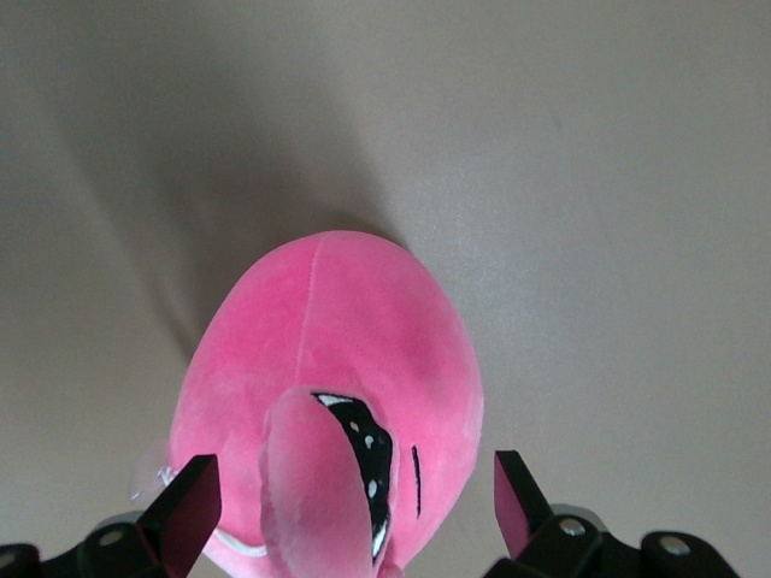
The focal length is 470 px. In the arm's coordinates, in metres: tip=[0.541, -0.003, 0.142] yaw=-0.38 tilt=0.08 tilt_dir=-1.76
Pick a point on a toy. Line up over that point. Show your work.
Toy: pixel (330, 394)
Spot straight below the gripper: (357, 460)
Gap right in the picture ≈ -0.008 m
Gap up in the picture ≈ 0.026 m
Picture right, in the arm's axes = (cos(yaw), sin(yaw)) = (cos(-0.38), sin(-0.38)) = (0.929, -0.371)
Picture up, in the arm's axes = (-sin(yaw), cos(yaw)) = (0.371, 0.929)
Move = gap right × picture right + gap up × picture up = -0.008 × (0.929, -0.371) + 0.026 × (0.371, 0.929) = (0.002, 0.027) m
New position = tip + move = (0.541, -0.003) + (0.002, 0.027) = (0.543, 0.024) m
Distance to move = √(0.002² + 0.027²) = 0.027 m
Lined up to begin with (within 0.02 m)? 0.027 ≥ 0.02, so no
